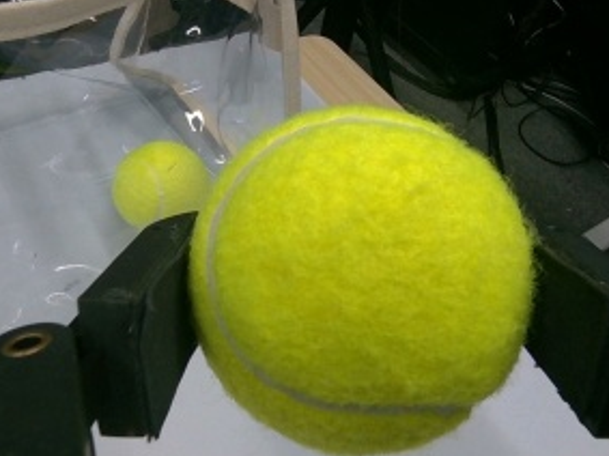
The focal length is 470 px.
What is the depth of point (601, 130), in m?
1.48
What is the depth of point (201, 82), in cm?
45.0
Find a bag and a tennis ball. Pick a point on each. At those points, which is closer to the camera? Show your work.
Bag: at (18, 89), depth ≈ 40.7 cm
Tennis ball: at (362, 237), depth ≈ 7.0 cm
Compare the depths: 7.0 < 40.7
Closer: tennis ball
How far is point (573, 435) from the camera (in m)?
0.30
